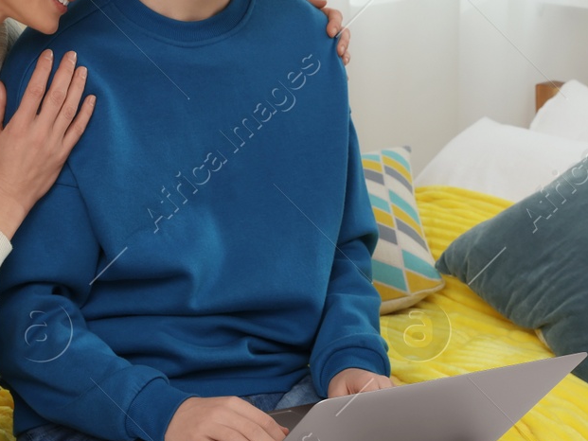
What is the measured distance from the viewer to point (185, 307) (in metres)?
1.42

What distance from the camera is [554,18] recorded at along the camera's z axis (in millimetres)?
2284

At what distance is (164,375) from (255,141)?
269mm

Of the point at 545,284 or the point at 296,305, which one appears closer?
the point at 296,305

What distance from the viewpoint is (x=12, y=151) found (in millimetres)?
1352

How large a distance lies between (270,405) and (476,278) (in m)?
0.52

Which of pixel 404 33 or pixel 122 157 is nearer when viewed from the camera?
pixel 122 157

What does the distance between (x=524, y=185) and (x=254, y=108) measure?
0.71 m

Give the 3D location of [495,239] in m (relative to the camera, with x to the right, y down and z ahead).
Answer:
(0.27, 0.03, 1.86)

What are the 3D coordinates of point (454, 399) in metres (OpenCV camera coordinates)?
(0.14, 0.16, 1.22)

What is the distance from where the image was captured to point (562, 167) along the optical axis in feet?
6.67

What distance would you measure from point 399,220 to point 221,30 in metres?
0.56

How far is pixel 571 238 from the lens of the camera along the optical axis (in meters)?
1.78

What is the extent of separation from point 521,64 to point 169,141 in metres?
1.04

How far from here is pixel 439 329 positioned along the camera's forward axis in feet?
6.13

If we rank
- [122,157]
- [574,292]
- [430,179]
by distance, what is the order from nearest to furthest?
[122,157] → [574,292] → [430,179]

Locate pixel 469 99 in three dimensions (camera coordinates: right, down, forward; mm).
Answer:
(297, -205, 2366)

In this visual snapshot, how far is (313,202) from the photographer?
1496 mm

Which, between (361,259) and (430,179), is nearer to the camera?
(361,259)

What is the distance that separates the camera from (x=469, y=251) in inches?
74.5

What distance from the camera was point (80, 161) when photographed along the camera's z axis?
1402 millimetres

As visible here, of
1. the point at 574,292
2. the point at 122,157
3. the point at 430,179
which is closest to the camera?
the point at 122,157

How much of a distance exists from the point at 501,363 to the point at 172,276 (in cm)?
49
